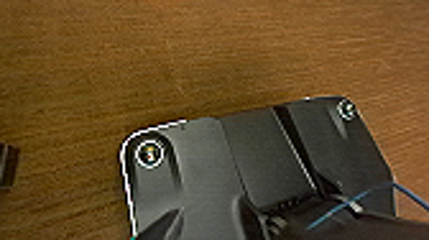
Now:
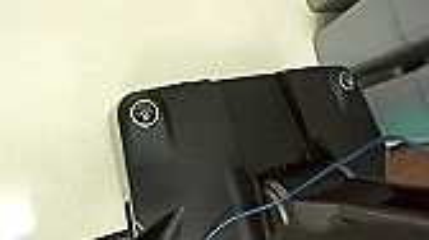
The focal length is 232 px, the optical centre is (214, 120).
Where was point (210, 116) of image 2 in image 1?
[214, 153]
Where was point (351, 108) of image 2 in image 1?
[353, 138]
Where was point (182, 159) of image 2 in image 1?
[188, 199]
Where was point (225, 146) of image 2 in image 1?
[230, 184]
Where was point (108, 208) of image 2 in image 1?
out of view
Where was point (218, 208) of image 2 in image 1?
out of view
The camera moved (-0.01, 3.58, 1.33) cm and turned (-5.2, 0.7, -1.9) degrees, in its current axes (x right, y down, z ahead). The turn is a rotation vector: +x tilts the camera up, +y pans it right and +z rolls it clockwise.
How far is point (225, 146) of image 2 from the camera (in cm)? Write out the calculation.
In image 1: (230, 184)
Lens distortion: small
With the camera's turn undone = (230, 184) rotated by (5.2, -0.7, 1.9) degrees = (225, 162)
Disparity in y = 162 − 146 = 16 px
Pixels from centre = 162 − 120 = 42 px
Depth = (focal length × move down − pixels from centre × move ahead) / disparity = (232 × 3.58 − 42 × 1.33) / 16 = (830.56 − 55.86) / 16 = 774.7 / 16 = 48.4 cm
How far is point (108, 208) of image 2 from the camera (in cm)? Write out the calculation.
In image 1: out of view, so can't triangulate
Depth by eye ≈ 66.3 cm
